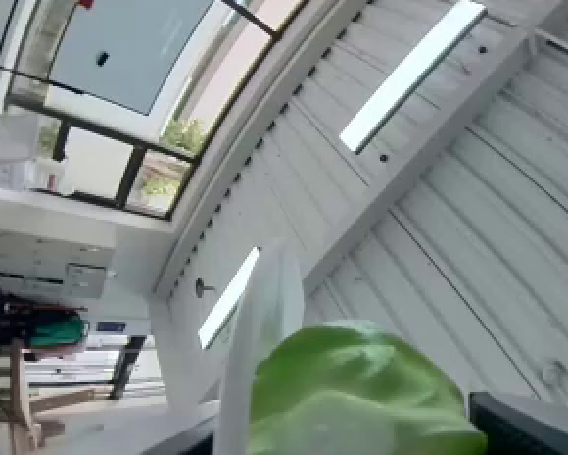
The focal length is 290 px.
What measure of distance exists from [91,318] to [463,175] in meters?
3.174

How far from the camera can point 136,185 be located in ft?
9.385

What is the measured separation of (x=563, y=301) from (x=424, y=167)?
3.679 ft

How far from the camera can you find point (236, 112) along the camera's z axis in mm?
2820

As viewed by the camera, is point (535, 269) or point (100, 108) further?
point (100, 108)

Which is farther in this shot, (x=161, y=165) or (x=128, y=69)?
(x=161, y=165)

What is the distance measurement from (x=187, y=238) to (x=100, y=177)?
1061mm

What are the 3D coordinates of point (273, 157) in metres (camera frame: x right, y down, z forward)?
(-0.116, -0.688, 2.956)

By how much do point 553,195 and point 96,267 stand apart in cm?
346.0

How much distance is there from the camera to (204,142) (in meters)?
2.929

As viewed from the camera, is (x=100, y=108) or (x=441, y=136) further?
(x=100, y=108)

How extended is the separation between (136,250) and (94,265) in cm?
52.1

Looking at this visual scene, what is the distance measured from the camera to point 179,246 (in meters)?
3.286

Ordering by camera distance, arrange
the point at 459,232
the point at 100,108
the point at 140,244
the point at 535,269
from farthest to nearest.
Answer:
1. the point at 140,244
2. the point at 100,108
3. the point at 459,232
4. the point at 535,269

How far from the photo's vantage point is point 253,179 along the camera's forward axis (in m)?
3.061

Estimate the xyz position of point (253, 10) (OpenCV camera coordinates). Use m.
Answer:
(-0.339, -1.869, 2.345)

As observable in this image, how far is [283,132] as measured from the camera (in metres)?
2.896

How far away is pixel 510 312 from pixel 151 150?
10.024ft

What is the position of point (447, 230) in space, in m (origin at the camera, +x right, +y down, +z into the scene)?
(0.924, 0.004, 1.510)

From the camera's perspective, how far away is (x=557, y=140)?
1098 millimetres

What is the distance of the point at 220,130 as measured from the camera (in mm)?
2927

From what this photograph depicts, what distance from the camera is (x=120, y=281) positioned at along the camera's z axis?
267.2 cm

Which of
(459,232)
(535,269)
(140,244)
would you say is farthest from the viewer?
(140,244)
